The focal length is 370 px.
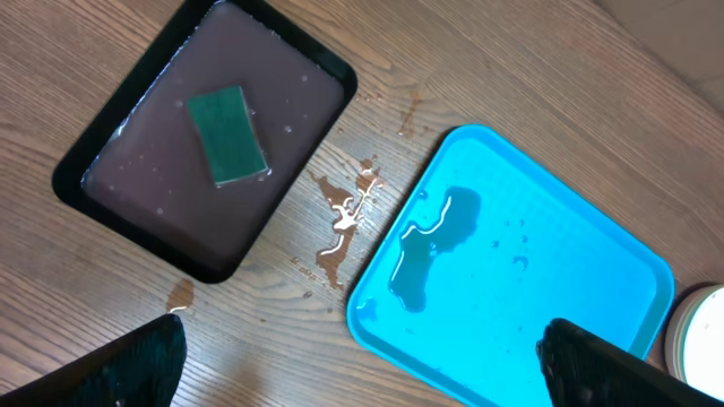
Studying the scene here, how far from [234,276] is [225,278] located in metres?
0.020

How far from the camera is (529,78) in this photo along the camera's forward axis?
0.484 m

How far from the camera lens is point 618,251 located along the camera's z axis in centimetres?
51.5

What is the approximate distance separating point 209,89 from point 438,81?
266 mm

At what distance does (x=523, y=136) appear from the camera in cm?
48.2

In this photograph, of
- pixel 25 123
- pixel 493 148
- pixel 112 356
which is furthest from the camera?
pixel 493 148

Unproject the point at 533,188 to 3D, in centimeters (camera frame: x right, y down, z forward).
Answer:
(22.3, -2.2, 48.3)

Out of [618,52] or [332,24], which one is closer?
[332,24]

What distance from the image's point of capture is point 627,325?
52.2cm

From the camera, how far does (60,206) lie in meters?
0.365

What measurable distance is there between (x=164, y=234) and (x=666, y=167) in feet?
2.226

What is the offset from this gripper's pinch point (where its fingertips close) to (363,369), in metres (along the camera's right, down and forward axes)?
(0.001, 0.162, 0.342)

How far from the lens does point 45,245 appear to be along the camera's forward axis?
0.362 metres

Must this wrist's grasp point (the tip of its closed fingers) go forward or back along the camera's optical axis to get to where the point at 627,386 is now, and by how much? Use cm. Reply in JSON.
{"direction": "back", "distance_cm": 3.0}

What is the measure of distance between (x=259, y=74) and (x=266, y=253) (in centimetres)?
19.9

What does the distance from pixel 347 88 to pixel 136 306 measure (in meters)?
0.326

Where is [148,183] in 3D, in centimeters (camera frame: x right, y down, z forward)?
(-22.2, -2.2, 37.7)

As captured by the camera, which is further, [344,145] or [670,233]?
[670,233]

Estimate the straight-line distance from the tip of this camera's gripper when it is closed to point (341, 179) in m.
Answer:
0.340

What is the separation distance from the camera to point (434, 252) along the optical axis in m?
0.454

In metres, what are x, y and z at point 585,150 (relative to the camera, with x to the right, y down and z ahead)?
(0.306, -0.075, 0.504)

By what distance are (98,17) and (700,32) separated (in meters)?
0.708

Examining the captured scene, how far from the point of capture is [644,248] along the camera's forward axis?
0.509m

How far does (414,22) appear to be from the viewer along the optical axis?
1.465 ft

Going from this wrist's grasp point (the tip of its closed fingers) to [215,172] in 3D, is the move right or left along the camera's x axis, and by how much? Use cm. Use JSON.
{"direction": "left", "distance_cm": 14.8}

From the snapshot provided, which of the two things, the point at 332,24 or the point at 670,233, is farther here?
the point at 670,233

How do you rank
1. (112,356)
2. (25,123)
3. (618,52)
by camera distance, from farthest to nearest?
(618,52)
(25,123)
(112,356)
